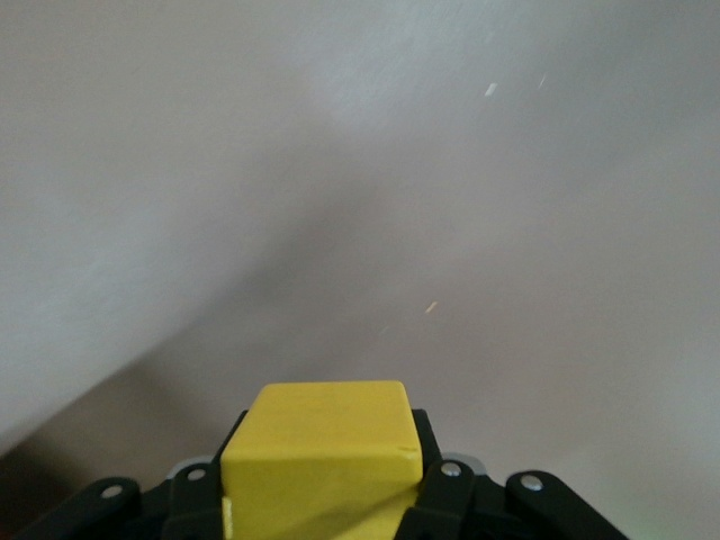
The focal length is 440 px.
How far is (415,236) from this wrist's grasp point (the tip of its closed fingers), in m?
0.203

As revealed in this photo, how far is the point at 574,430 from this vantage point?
1.320 feet

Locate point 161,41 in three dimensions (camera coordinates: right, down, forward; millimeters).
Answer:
(-137, -157, 293)

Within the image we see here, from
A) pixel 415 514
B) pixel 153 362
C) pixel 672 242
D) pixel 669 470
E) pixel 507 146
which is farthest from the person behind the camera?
pixel 669 470

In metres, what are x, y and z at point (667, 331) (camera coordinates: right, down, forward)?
(0.260, 0.051, 0.367)

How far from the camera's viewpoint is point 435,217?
334mm

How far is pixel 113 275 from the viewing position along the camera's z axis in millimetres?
350

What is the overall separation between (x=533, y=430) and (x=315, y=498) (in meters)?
0.355

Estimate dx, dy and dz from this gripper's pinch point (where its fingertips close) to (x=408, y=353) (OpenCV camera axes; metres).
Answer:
(0.050, 0.011, 0.211)

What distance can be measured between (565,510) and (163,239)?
326 mm

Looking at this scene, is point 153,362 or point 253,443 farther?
point 153,362

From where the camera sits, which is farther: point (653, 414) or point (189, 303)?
point (653, 414)

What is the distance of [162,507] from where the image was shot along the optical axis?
10.7 centimetres

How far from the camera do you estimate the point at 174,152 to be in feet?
1.043

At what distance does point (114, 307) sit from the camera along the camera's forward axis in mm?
360

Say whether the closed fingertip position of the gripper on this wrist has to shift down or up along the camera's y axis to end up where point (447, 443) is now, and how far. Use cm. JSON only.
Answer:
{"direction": "down", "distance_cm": 10.2}

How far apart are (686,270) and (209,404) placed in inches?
16.56

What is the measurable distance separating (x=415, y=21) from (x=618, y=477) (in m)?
0.447

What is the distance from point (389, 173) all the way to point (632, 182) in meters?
0.183

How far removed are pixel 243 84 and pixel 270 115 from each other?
0.088 ft

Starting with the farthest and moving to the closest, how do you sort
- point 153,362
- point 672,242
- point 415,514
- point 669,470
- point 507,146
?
point 669,470 → point 153,362 → point 672,242 → point 507,146 → point 415,514

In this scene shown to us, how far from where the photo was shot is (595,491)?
427 millimetres

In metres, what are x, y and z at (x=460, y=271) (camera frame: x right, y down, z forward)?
(0.078, 0.000, 0.349)

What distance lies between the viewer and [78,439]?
0.402 meters

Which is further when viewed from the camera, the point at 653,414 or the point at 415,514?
the point at 653,414

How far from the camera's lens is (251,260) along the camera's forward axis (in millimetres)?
347

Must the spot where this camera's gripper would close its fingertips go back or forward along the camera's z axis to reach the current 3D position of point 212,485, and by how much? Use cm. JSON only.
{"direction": "back", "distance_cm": 5.5}
